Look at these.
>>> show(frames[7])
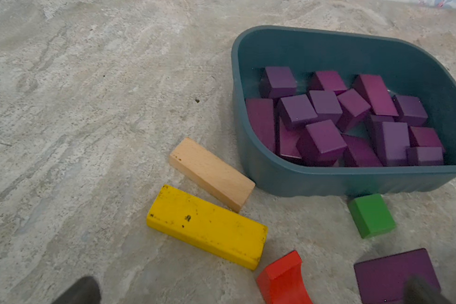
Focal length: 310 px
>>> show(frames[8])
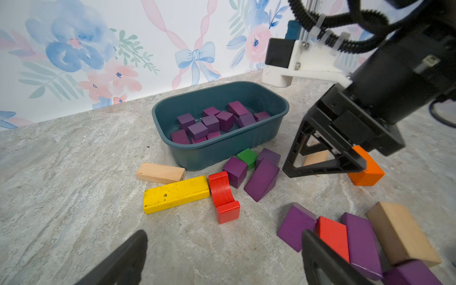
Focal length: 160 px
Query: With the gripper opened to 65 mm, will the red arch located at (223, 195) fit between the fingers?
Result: Yes.
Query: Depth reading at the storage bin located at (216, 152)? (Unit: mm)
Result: 257 mm.
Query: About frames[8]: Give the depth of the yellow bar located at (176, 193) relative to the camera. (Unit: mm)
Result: 224 mm.
